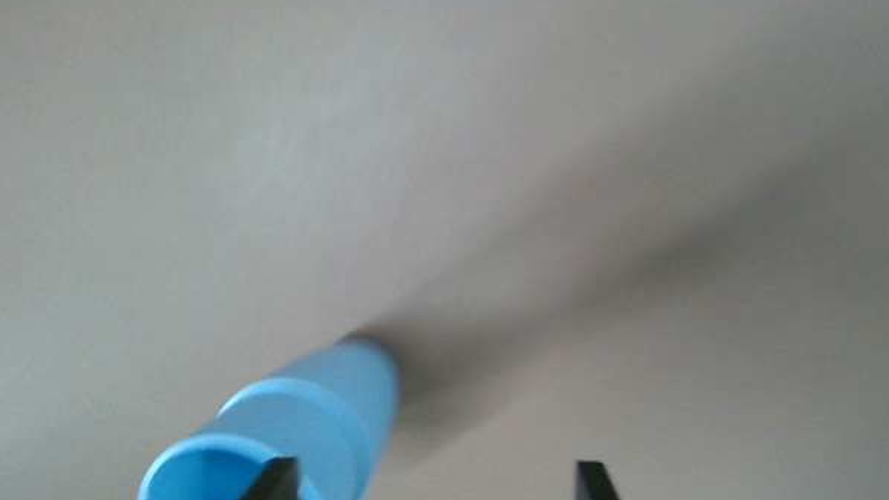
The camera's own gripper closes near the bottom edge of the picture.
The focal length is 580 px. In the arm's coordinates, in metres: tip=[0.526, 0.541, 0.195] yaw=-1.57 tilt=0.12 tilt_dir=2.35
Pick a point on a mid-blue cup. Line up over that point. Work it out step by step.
Mid-blue cup: at (321, 412)
Going straight down, the gripper lands at: (487, 305)
Gap right in the image: about -0.067 m
Gap up in the image: about -0.020 m
Image right, in the arm's axes = (cos(yaw), sin(yaw)) = (cos(-1.57), sin(-1.57)) = (0.001, -1.000)
Image up, in the arm's axes = (-sin(yaw), cos(yaw)) = (1.000, 0.001)
Move = gap right * image right + gap up * image up = -0.067 * (0.001, -1.000) + (-0.020) * (1.000, 0.001) = (-0.020, 0.067) m
Goal = tip + move = (0.526, 0.541) + (-0.020, 0.067) = (0.506, 0.608) m
Distance to move = sqrt((-0.020)^2 + 0.067^2) = 0.070 m
Lined up before the move (within 0.02 m)? 0.070 >= 0.02, so no
